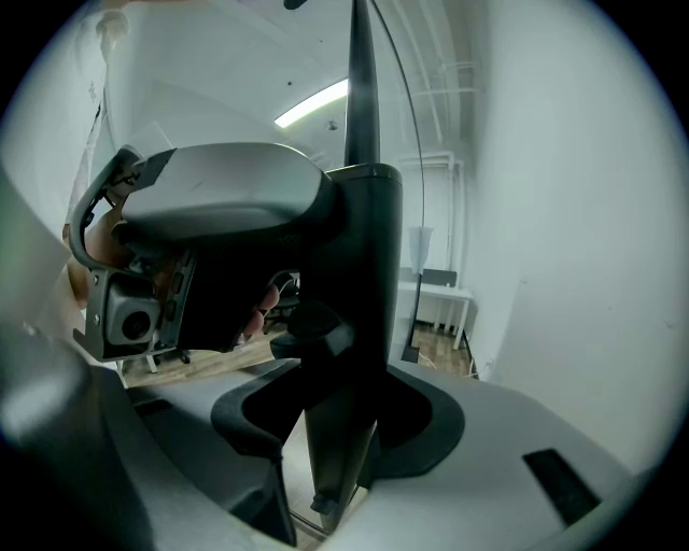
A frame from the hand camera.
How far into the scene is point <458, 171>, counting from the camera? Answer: Around 213 centimeters.
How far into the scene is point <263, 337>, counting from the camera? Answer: Around 191 centimeters.
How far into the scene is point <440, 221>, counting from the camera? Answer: Around 236 centimeters.
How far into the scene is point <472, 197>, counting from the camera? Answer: Around 207 centimeters.
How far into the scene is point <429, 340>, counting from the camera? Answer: Around 206 centimeters.
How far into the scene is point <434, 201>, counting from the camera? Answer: Around 239 centimeters.
